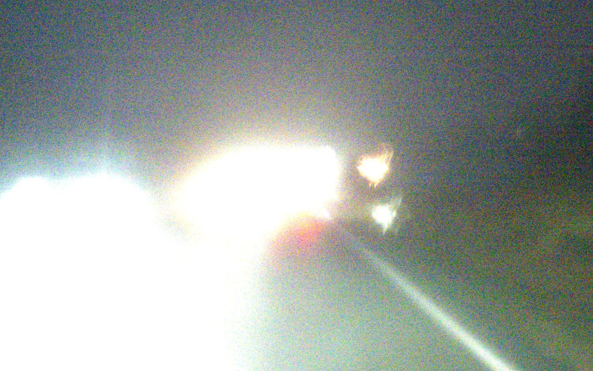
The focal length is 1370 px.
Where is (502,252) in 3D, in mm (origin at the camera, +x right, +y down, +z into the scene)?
(4919, 1591, 32723)

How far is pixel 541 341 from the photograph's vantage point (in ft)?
46.1

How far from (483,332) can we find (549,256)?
14.3m

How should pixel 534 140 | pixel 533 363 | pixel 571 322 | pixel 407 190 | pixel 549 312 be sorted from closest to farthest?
pixel 533 363 → pixel 571 322 → pixel 549 312 → pixel 534 140 → pixel 407 190

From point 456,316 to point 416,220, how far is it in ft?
90.6

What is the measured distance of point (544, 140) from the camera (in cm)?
3752

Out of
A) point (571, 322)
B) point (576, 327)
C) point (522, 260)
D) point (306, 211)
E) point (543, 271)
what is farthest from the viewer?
point (306, 211)

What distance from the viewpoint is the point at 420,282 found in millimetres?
21105

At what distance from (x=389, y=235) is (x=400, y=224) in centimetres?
49

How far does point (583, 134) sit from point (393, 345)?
73.5 ft

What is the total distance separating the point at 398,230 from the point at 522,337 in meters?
29.6

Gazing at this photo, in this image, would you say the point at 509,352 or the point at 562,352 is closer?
the point at 509,352

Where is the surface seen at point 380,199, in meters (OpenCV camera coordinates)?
(2.69, 0.46, 43.77)

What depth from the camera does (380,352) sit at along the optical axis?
40.2ft

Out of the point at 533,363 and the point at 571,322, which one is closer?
the point at 533,363

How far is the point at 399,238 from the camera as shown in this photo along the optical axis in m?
43.6

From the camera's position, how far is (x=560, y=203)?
37275mm

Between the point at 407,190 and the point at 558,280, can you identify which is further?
the point at 407,190

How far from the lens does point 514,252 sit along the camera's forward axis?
105ft

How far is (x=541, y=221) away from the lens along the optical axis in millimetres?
33304

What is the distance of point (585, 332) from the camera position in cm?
1547

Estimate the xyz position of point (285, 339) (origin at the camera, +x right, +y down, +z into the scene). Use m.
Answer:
(-0.11, 1.48, 13.24)

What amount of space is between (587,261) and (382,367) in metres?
14.8
